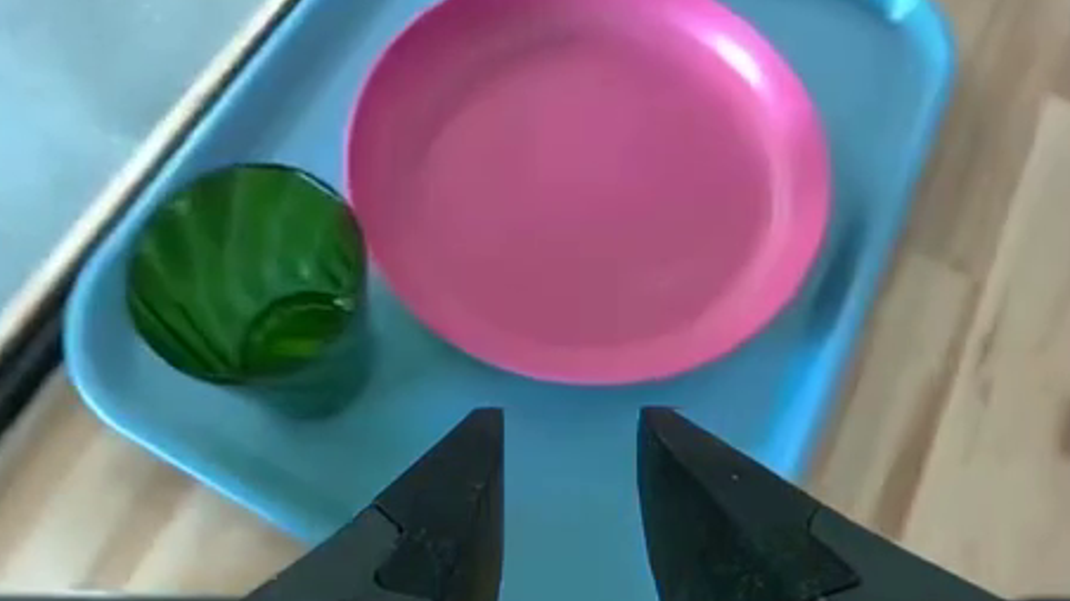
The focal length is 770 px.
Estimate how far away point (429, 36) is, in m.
0.425
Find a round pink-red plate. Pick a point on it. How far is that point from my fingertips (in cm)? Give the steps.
Where the fingertips would meet: at (580, 445), depth ~ 11.0 cm
Round pink-red plate: at (590, 166), depth ~ 42.5 cm
Forward = object depth - fingertip depth = 42.5 - 11.0 = 31.5 cm
Right of the fingertips ~ 3.5 cm
Down from the fingertips ~ -9.9 cm
Distance = sqrt(forward**2 + right**2 + down**2) = sqrt(31.5**2 + 3.5**2 + (-9.9)**2) = 33.2 cm
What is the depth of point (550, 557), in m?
0.357
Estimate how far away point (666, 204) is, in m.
0.417
